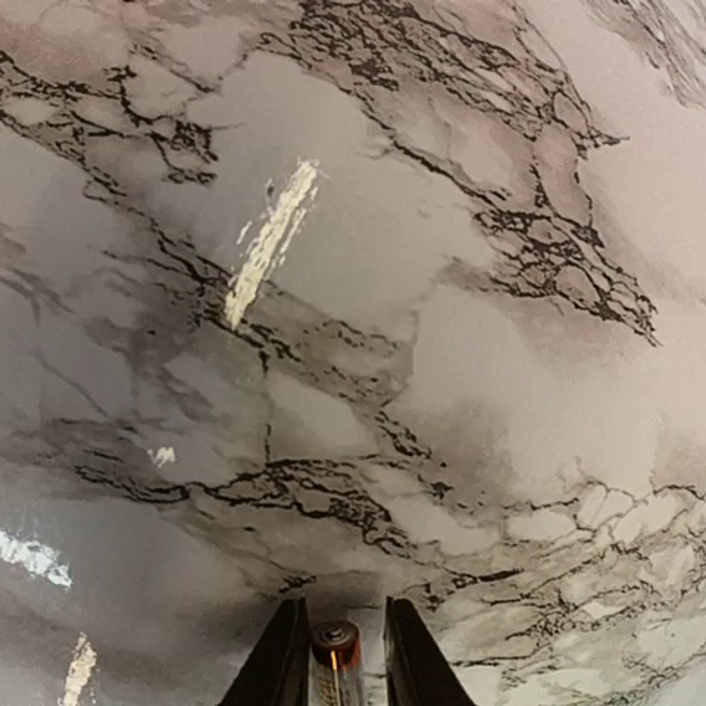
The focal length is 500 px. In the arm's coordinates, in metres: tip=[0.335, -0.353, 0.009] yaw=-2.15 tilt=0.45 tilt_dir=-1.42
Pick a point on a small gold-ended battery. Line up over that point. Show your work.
Small gold-ended battery: pixel (337, 646)
Going straight down, the gripper lands at: (342, 614)
Offset right in the picture ≈ -0.003 m
Offset up in the picture ≈ -0.005 m
Picture right, in the arm's axes = (cos(yaw), sin(yaw)) = (cos(-2.15), sin(-2.15)) = (-0.547, -0.837)
Picture up, in the arm's axes = (-sin(yaw), cos(yaw)) = (0.837, -0.547)
Move = offset right × picture right + offset up × picture up = -0.003 × (-0.547, -0.837) + (-0.005) × (0.837, -0.547) = (-0.003, 0.005) m
Goal = tip + move = (0.335, -0.353) + (-0.003, 0.005) = (0.332, -0.348) m
Length of the move = √((-0.003)² + 0.005²) = 0.006 m
Lined up already (within 0.02 m)? 0.006 < 0.02, so yes
